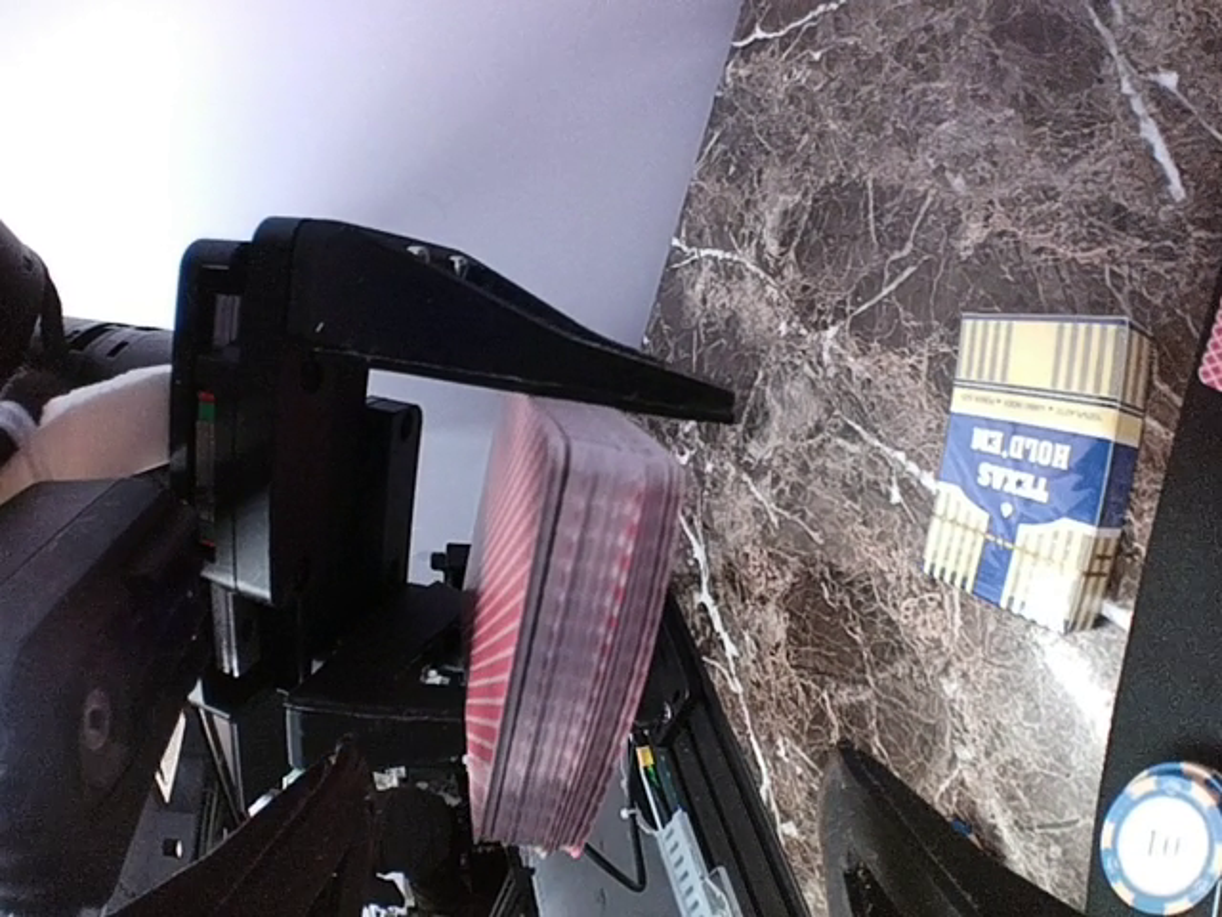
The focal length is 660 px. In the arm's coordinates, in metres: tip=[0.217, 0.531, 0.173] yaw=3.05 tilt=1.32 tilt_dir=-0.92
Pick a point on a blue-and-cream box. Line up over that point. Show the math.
Blue-and-cream box: at (1051, 386)
Going straight down, the gripper lands at: (1102, 695)
Gap right in the image ≈ 0.011 m (measured in the arm's xy plane; from this camera angle, the point appears left of the landing spot)
Gap up in the image ≈ 0.090 m
Image right, in the arm's axes = (cos(yaw), sin(yaw)) = (cos(3.05), sin(3.05)) = (-0.996, 0.091)
Image up, in the arm's axes = (-sin(yaw), cos(yaw)) = (-0.091, -0.996)
Move = gap right × image right + gap up × image up = 0.011 × (-0.996, 0.091) + 0.090 × (-0.091, -0.996) = (-0.019, -0.089) m
Target = tip + move = (0.217, 0.531) + (-0.019, -0.089) = (0.198, 0.442) m
Length of the move = √((-0.019)² + (-0.089)²) = 0.091 m
Already lined up (within 0.02 m)? 0.091 ≥ 0.02, so no
